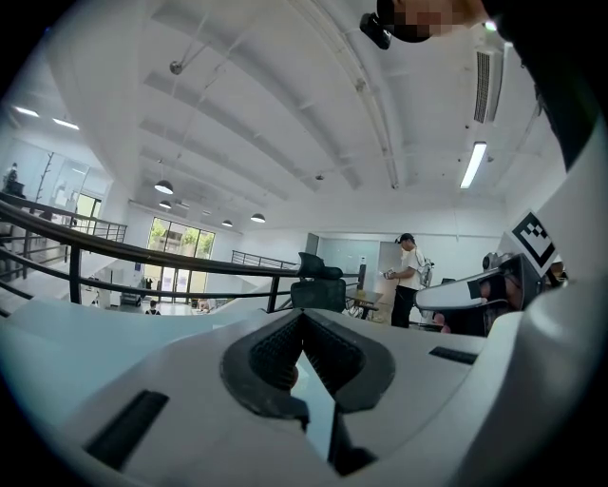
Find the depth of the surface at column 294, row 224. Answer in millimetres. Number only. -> 5562
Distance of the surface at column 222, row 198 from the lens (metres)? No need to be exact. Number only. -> 5.95
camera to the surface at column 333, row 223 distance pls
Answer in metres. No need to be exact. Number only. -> 4.53
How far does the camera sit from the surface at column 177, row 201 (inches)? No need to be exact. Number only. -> 188
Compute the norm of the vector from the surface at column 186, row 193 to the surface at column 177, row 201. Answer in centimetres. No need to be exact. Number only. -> 56
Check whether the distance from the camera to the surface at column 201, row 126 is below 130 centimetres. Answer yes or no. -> no
